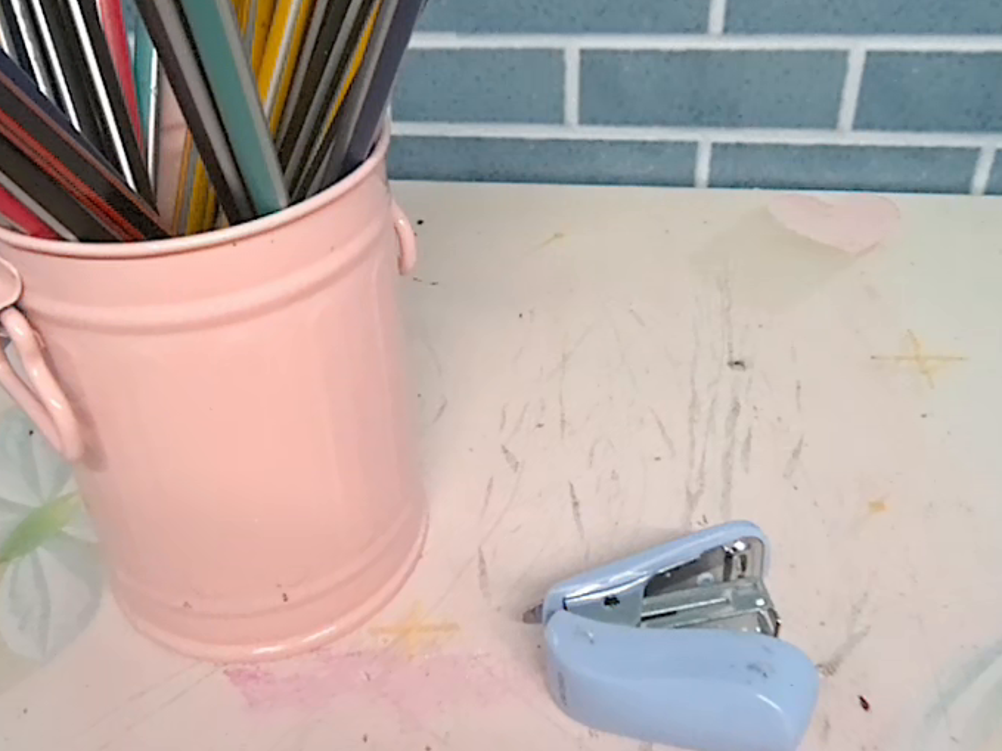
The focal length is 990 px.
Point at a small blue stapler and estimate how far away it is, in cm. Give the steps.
Pixel: (679, 658)
Edge pixels: (563, 711), (778, 633)
Span in pixels = √((778 − 563)² + (711 − 633)²) = 229 px
Actual span ≈ 5.3 cm
Distance from the camera = focal length × actual span / span in pixels = 990 × 5.3 / 229 = 22.9 cm
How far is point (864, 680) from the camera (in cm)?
24.6
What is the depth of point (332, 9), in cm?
22.5
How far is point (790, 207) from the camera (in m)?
0.424
